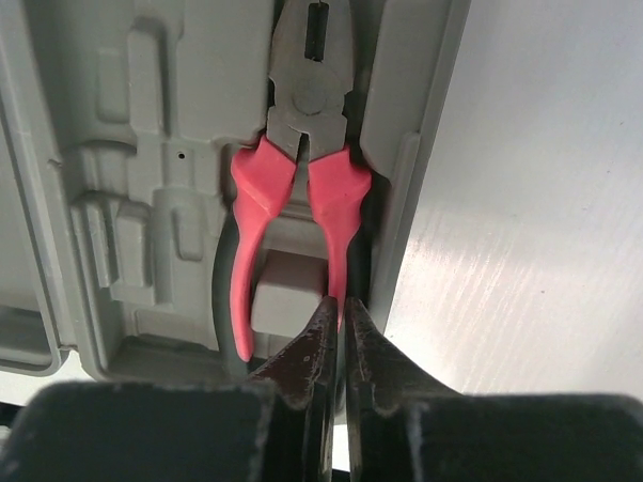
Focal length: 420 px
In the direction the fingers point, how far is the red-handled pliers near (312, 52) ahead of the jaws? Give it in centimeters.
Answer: 3.4
